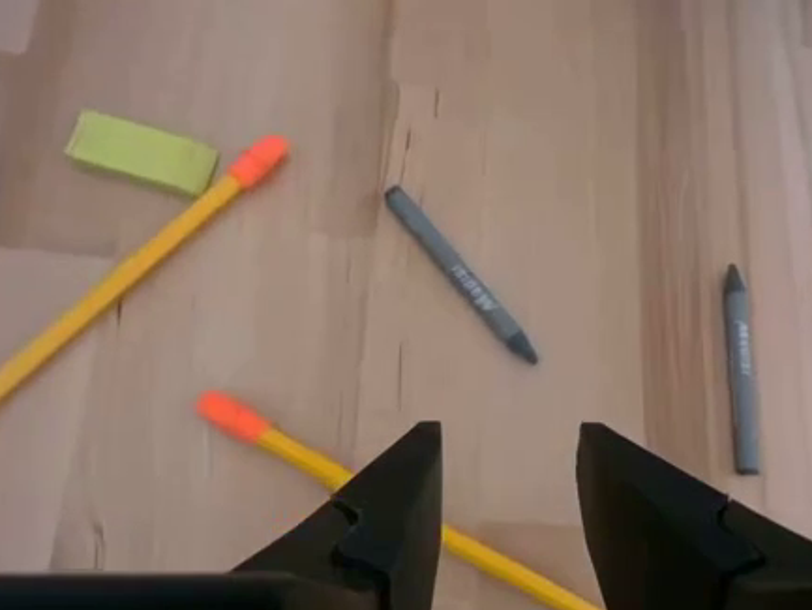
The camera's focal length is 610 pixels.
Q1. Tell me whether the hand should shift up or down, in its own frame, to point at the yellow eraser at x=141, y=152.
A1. Up.

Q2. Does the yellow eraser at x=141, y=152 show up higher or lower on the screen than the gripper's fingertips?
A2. Higher.

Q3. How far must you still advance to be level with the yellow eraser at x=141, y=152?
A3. Approximately 13.8 cm.

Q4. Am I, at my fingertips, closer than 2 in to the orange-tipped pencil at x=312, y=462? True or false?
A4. False

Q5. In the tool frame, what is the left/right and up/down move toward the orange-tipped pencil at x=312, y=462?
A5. 6.0 cm to the left and 5.5 cm down.

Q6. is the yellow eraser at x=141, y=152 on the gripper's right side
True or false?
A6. False

